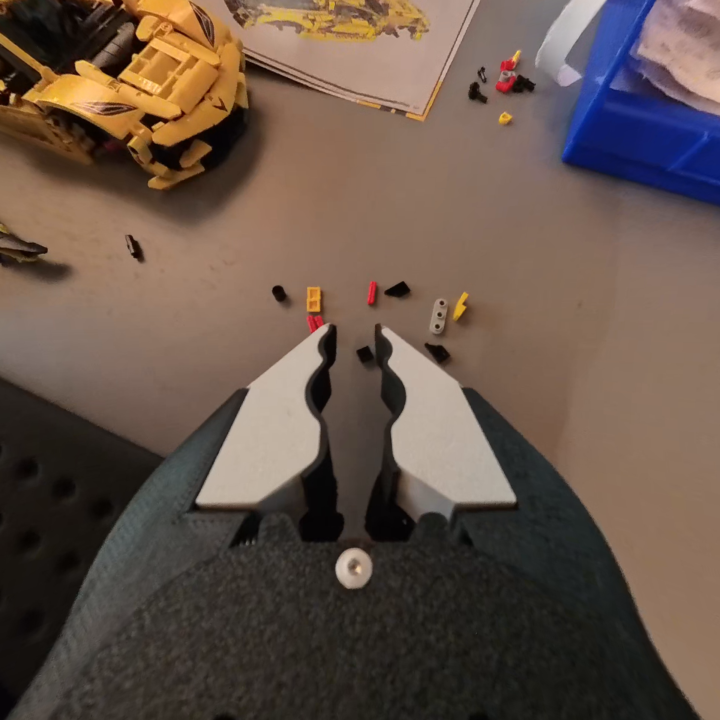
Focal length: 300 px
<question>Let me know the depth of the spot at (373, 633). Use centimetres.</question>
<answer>4.3 cm.</answer>
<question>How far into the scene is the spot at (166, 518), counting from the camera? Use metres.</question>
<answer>0.061 m.</answer>
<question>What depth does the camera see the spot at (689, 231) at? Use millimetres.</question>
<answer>207 mm.</answer>
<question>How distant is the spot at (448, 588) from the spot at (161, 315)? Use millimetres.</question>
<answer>208 mm.</answer>
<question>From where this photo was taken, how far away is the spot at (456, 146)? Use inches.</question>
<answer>9.0 in.</answer>
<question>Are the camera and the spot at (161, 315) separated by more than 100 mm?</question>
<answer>Yes.</answer>
